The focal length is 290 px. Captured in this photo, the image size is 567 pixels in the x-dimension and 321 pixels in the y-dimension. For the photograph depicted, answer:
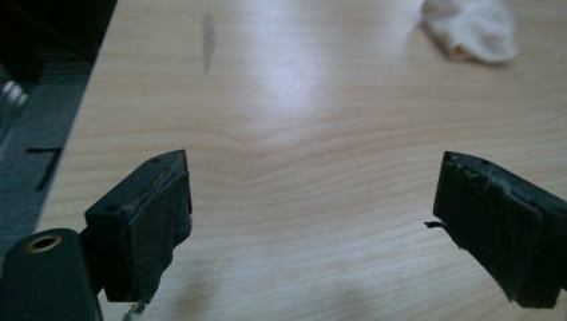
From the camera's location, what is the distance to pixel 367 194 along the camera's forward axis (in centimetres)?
14.7

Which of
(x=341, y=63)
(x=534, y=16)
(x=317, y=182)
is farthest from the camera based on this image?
(x=534, y=16)

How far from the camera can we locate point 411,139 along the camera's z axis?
0.583 ft

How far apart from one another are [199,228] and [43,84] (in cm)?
130.7

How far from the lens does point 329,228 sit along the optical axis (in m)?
0.131

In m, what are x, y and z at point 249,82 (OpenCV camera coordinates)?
(-0.022, -0.052, 0.193)

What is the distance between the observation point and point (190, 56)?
0.202 meters

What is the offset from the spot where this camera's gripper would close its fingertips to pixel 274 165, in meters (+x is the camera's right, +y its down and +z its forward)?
(-0.014, -0.004, 0.037)

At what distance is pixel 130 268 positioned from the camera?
6.4cm

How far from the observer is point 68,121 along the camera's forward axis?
3.205 ft

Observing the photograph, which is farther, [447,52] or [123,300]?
[447,52]

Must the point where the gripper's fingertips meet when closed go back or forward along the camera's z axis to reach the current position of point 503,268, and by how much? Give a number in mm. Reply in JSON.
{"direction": "back", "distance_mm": 42}

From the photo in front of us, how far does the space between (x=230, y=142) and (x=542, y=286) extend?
0.131m

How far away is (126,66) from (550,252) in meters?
0.216

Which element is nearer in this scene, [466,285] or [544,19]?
[466,285]

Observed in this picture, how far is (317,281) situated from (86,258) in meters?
0.083

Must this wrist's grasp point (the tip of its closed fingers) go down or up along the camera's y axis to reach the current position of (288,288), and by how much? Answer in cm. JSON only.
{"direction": "down", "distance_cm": 4.3}

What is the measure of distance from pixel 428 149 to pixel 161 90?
0.166 metres

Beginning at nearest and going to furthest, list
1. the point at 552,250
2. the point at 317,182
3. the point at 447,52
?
the point at 552,250 < the point at 317,182 < the point at 447,52

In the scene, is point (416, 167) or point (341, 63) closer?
point (416, 167)

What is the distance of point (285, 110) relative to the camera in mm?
179

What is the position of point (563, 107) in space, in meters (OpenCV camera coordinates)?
(0.223, -0.041, 0.228)

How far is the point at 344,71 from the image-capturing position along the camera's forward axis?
21.7 centimetres

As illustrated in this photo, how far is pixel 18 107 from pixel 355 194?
126.9 centimetres

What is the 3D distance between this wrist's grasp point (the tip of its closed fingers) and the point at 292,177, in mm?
35

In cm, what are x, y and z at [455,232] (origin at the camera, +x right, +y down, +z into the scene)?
(5.2, 2.2, 8.6)

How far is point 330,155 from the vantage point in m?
0.159
